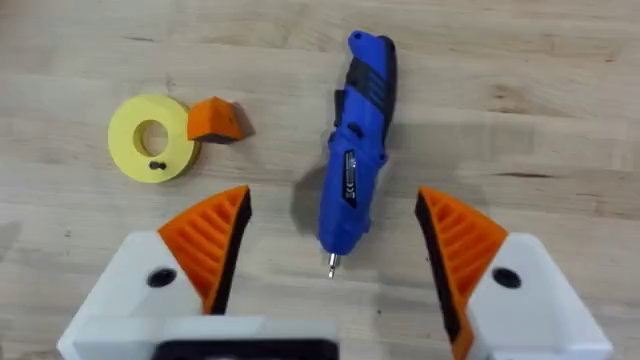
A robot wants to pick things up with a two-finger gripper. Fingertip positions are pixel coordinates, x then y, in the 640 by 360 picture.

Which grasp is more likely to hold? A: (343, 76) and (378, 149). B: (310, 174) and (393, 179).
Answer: B

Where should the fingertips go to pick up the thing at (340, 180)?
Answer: [[318, 140], [399, 151]]

